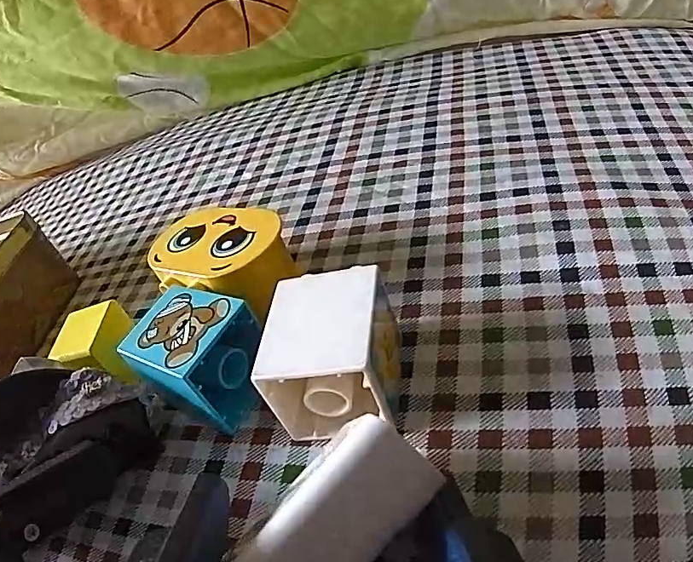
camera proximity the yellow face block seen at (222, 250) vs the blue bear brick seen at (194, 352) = the blue bear brick
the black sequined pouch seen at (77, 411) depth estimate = 14.9 centimeters
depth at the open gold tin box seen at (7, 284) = 22.3 centimeters
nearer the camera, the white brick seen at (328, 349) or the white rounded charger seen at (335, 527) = the white rounded charger
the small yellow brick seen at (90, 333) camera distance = 17.5 centimeters
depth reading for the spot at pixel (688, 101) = 21.9 centimeters
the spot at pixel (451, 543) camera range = 8.4 centimeters
